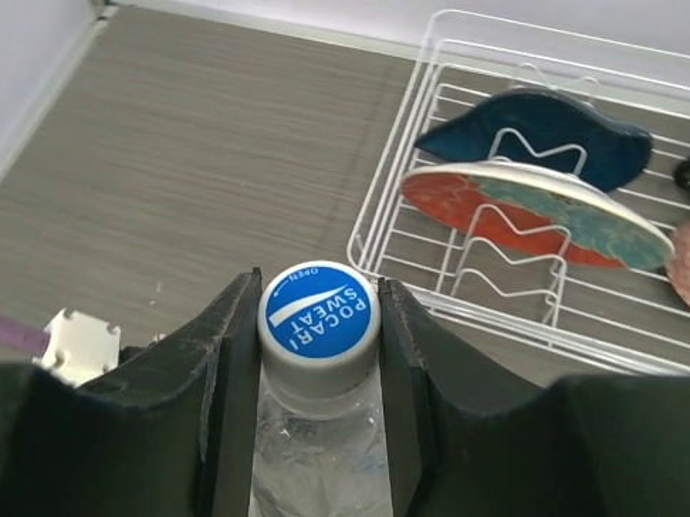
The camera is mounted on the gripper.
What's the depth to the white bottle cap at (320, 311)?
Options: 12.7 cm | 25.0 cm
-> 12.7 cm
Would you mind estimating how wide the white bottle cap at (320, 311) is?
Options: 5.5 cm | 11.5 cm | 2.6 cm
-> 2.6 cm
What is the maximum extent of the white bottle cap at (320, 311)?
Options: 2.0 cm | 3.7 cm
-> 3.7 cm
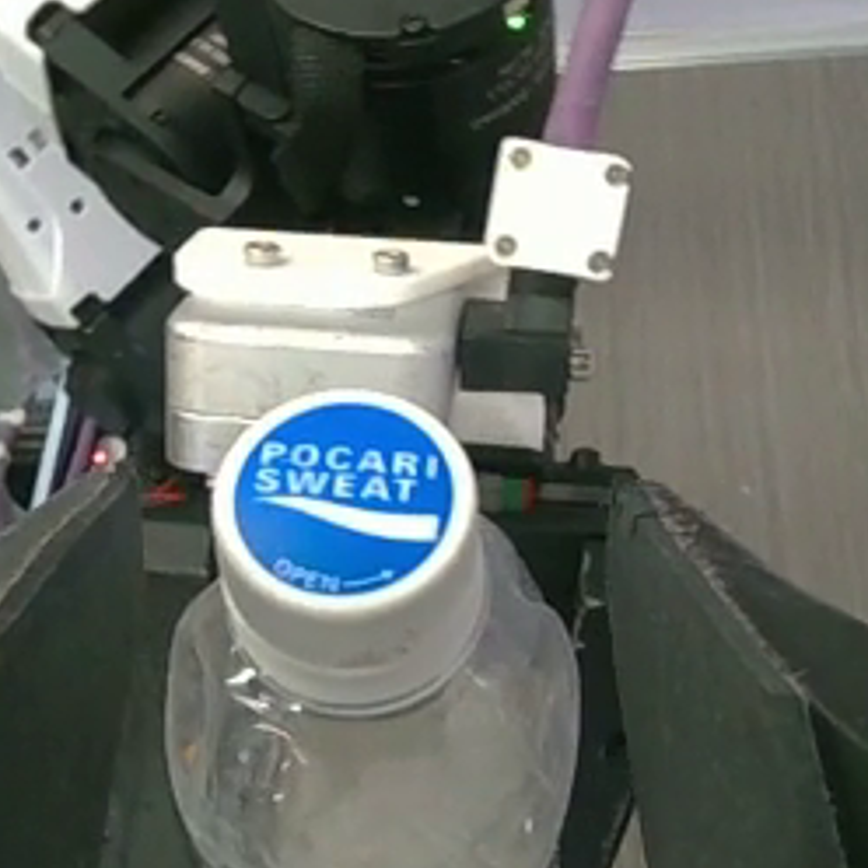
What's the depth to the white bottle cap at (344, 495)?
Options: 24.7 cm | 42.2 cm | 14.5 cm
-> 14.5 cm
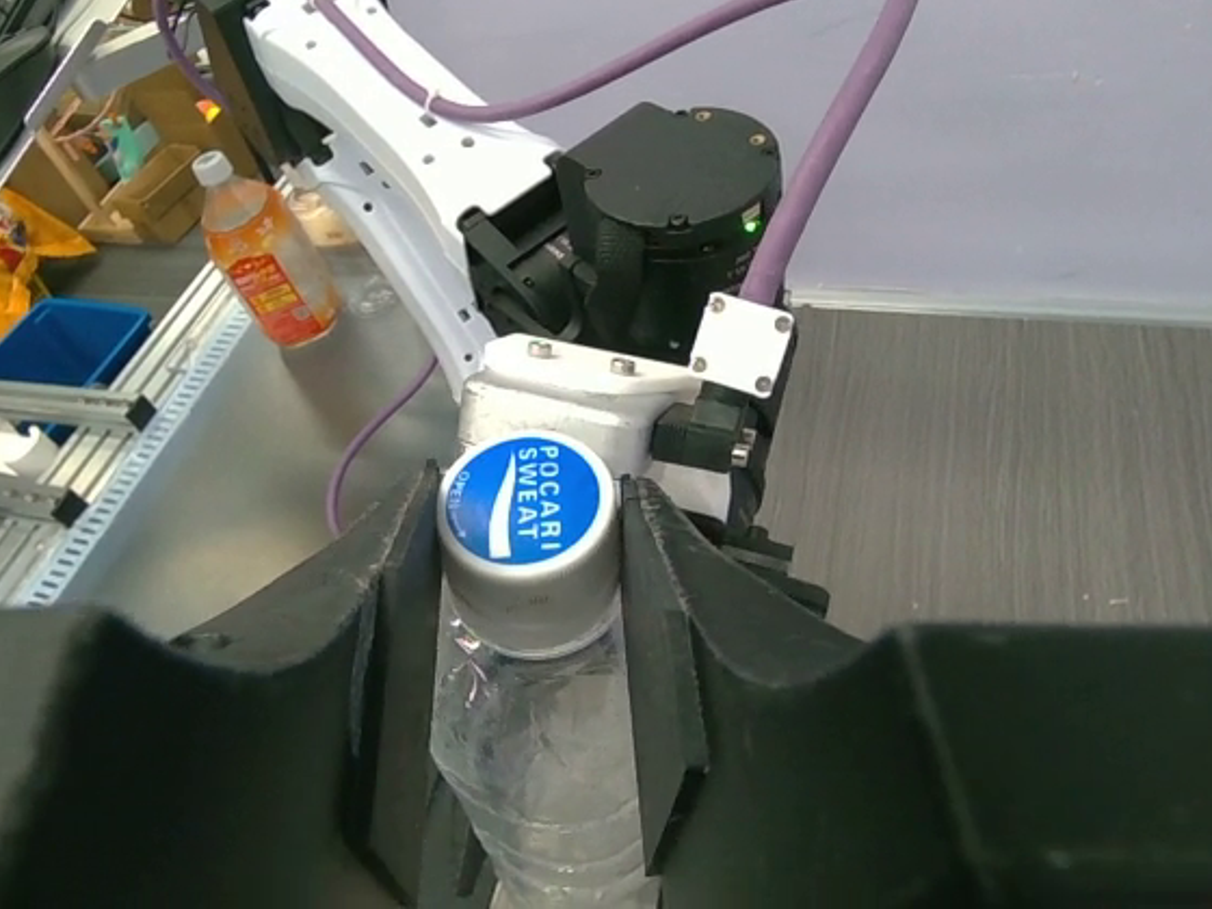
What's the depth to the white bottle cap at (529, 503)?
Options: 13.2 cm | 19.8 cm | 44.4 cm | 29.7 cm
-> 13.2 cm
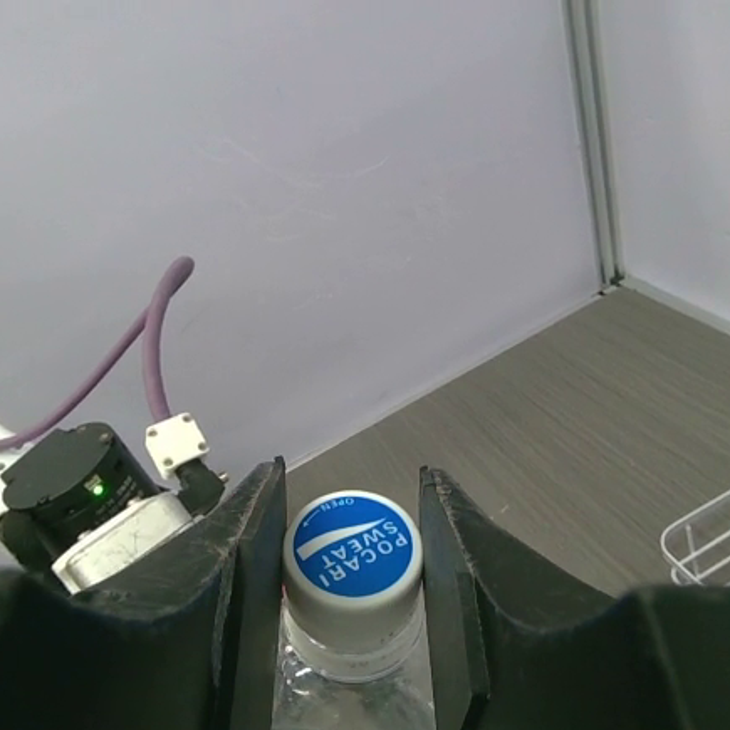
What's the depth to the blue-topped white cap at (353, 546)?
Options: 18.6 cm | 13.0 cm
-> 13.0 cm
